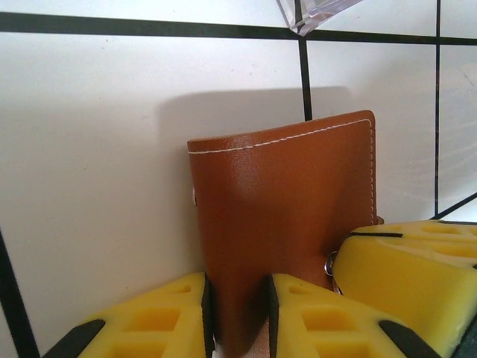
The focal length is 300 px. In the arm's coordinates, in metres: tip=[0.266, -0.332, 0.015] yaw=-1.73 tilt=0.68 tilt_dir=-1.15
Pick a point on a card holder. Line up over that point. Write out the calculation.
Card holder: at (287, 224)
Where the gripper would land: (241, 288)
Offset right in the picture ≈ 0.011 m
Offset up in the picture ≈ 0.022 m
Picture right, in the arm's axes = (cos(yaw), sin(yaw)) = (cos(-1.73), sin(-1.73)) = (-0.159, -0.987)
Picture up, in the arm's axes = (-sin(yaw), cos(yaw)) = (0.987, -0.159)
Move = offset right × picture right + offset up × picture up = 0.011 × (-0.159, -0.987) + 0.022 × (0.987, -0.159) = (0.020, -0.014) m
New position = tip + move = (0.266, -0.332) + (0.020, -0.014) = (0.286, -0.346) m
Length of the move = √(0.020² + (-0.014)²) = 0.024 m
Lined up before moving (within 0.02 m)? 0.024 ≥ 0.02, so no
